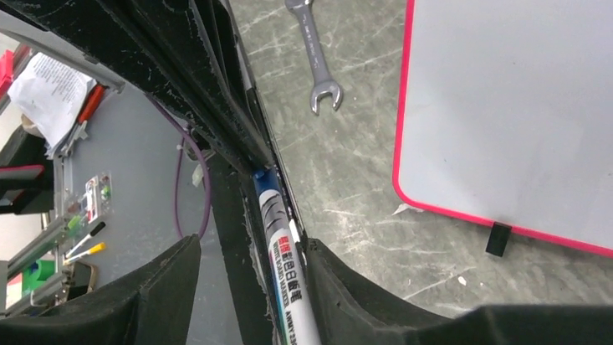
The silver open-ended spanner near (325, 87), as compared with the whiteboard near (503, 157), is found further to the left in the image.
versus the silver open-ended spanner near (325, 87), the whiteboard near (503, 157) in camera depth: closer
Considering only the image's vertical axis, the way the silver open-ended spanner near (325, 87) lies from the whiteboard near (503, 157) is up.
